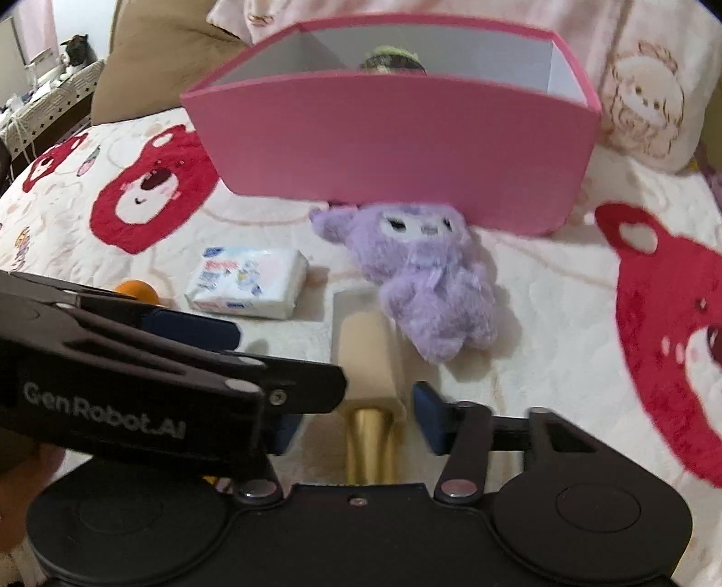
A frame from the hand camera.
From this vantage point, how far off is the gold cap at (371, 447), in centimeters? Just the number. 12.8
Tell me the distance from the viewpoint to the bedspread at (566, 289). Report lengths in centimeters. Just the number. 18.4
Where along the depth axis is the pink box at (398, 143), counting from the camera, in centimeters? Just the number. 19.1
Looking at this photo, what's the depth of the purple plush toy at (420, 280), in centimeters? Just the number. 16.2
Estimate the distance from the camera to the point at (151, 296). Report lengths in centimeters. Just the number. 20.7
